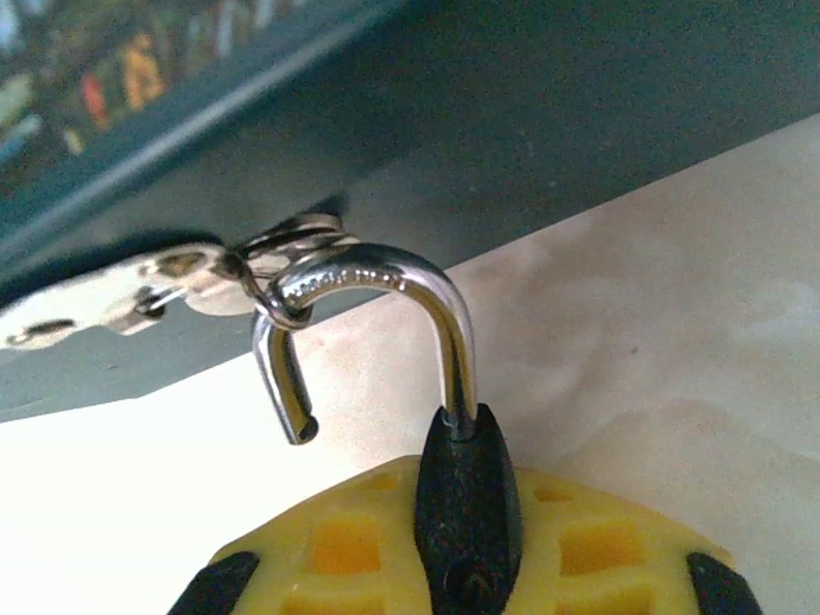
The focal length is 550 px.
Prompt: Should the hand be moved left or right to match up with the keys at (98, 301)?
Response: left

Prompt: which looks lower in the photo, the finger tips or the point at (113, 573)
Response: the point at (113, 573)

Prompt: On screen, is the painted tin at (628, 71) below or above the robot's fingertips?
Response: above

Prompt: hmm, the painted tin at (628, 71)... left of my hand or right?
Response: right

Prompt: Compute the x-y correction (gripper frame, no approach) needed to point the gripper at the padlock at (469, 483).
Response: right by 0.2 centimetres / up by 1.7 centimetres

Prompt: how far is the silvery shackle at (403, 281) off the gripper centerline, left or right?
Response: left by 0.6 centimetres

